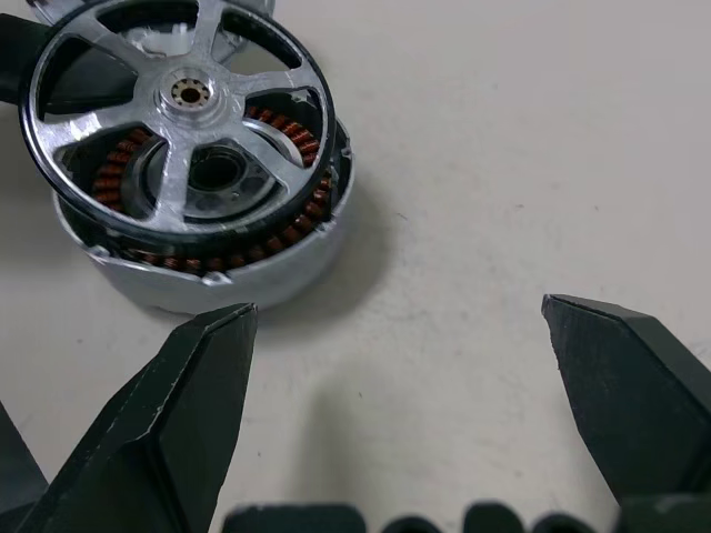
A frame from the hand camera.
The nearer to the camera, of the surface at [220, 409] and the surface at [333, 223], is the surface at [220, 409].
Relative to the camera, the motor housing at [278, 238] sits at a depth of 12.8 centimeters.
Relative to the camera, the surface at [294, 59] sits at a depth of 14.5 centimeters.
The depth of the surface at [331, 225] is 13.3 centimeters.
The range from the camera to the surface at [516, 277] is 16.5 centimeters.
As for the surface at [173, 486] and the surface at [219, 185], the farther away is the surface at [219, 185].
